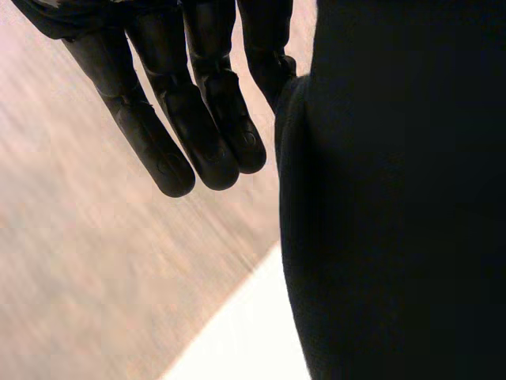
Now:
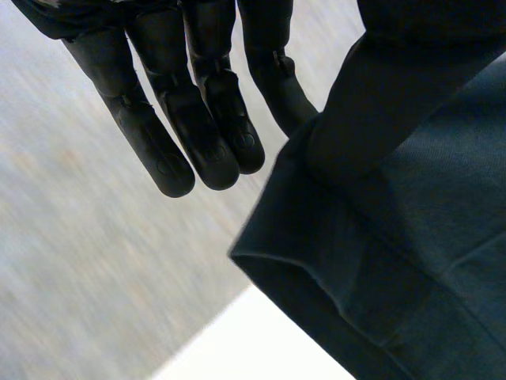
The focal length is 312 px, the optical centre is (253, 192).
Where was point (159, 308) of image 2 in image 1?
[110, 362]
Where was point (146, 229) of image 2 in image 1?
[89, 278]
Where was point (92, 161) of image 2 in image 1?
[20, 213]
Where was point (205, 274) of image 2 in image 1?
[158, 317]
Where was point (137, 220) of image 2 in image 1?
[77, 270]
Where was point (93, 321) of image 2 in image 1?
out of view
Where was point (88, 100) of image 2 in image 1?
[11, 146]
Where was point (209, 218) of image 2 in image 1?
[159, 258]
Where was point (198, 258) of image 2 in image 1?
[150, 301]
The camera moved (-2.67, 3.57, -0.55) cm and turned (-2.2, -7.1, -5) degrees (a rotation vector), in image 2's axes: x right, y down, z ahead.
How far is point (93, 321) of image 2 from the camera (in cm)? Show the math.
In image 1: out of view, so can't triangulate
Depth by eye ≈ 53.2 cm
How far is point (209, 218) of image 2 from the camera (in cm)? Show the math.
In image 1: (159, 258)
Lens distortion: small
Corrected for the turn = (159, 258) rotated by (2.2, 7.1, 5) degrees = (196, 237)
Disparity in y = 237 - 218 = 19 px
Pixels from centre = 237 - 192 = 45 px
Depth = (focal length * move down - pixels from centre * move ahead) / disparity = (312 * 3.57 - 45 * (-0.55)) / 19 = (1113.84 - (-24.75)) / 19 = 1138.59 / 19 = 59.9 cm
